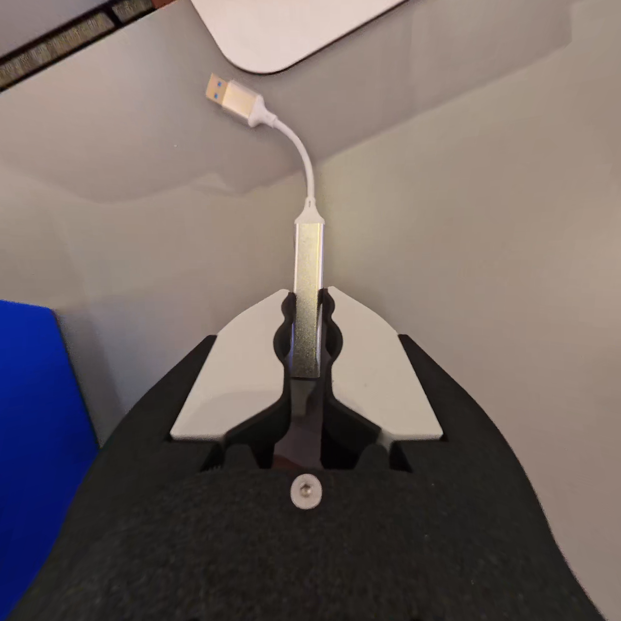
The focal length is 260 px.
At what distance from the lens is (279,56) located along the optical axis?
15.3cm

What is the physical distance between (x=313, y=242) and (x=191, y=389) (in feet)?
0.315

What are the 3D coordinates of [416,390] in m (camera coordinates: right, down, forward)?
(0.030, 0.023, 0.073)

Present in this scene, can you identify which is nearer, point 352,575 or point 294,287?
point 352,575

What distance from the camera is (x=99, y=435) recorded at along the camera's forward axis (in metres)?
0.146

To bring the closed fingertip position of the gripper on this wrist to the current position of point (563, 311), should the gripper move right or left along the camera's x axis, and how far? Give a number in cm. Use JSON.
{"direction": "right", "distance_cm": 14.2}

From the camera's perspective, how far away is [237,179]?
154 mm

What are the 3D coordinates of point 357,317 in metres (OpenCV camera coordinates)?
(0.019, 0.003, 0.103)

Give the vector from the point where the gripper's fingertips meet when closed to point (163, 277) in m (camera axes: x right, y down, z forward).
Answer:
(-0.084, -0.010, 0.008)

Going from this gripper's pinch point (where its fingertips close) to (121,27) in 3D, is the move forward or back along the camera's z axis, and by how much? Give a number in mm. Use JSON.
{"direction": "forward", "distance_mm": 20}

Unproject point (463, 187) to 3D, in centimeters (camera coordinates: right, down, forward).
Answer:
(8.8, -7.1, 15.0)

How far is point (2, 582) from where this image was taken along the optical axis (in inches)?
3.32

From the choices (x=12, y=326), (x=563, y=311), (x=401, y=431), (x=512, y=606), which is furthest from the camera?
(x=563, y=311)

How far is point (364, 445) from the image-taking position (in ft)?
0.222

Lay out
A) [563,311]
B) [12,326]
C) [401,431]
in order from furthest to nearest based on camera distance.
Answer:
1. [563,311]
2. [12,326]
3. [401,431]

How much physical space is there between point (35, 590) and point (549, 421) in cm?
20.1

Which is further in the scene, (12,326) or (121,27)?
(121,27)

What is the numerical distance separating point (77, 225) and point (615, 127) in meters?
0.318

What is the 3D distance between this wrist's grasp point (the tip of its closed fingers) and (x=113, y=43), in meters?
0.195

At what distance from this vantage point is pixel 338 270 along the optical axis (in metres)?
0.149

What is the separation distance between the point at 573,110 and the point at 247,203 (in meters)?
0.197

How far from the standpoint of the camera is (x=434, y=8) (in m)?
0.156

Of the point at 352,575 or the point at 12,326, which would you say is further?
the point at 12,326

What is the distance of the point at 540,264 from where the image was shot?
14.7 cm

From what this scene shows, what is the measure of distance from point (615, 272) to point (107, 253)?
290 mm

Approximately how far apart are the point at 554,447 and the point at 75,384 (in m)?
0.264

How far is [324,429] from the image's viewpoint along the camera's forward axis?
0.144 m
